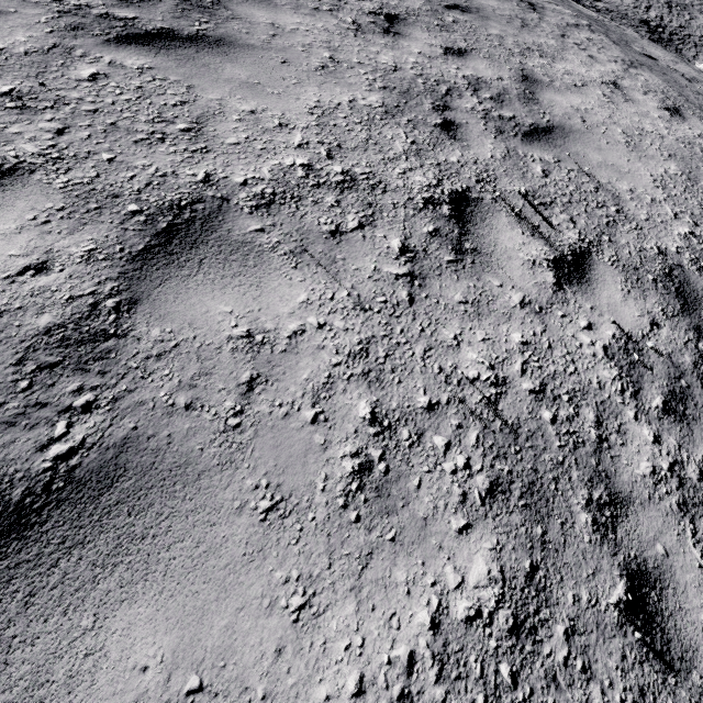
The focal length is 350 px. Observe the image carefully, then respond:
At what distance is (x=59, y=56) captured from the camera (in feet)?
8.81

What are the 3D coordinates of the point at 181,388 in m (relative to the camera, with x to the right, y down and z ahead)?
(-0.79, 0.17, 1.64)

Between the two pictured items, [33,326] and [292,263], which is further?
[292,263]

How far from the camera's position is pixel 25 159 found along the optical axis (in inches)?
83.0

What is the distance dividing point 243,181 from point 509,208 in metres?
2.29

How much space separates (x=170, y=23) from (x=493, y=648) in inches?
208

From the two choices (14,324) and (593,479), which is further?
(593,479)

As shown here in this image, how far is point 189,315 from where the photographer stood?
1.84 m

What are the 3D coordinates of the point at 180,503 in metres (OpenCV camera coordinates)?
(-0.68, 0.61, 1.41)

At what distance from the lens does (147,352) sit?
66.5 inches

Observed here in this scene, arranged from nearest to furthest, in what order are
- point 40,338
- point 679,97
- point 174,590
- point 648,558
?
point 174,590
point 40,338
point 648,558
point 679,97

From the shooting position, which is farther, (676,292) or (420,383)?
(676,292)

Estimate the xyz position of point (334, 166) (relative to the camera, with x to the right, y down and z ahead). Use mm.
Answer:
(-138, -1497, 2844)

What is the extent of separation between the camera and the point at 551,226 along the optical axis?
10.4 ft

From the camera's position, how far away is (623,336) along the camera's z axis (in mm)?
2615

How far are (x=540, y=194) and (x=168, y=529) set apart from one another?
156 inches

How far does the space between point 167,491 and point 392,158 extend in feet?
10.00

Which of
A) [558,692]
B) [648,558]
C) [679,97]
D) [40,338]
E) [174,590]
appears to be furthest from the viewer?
[679,97]

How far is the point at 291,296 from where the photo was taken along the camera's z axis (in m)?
2.07

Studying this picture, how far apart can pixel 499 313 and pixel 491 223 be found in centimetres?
100

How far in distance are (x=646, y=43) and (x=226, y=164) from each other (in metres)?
23.4

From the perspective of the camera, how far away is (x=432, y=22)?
5.45 m

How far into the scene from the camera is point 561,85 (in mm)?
5383
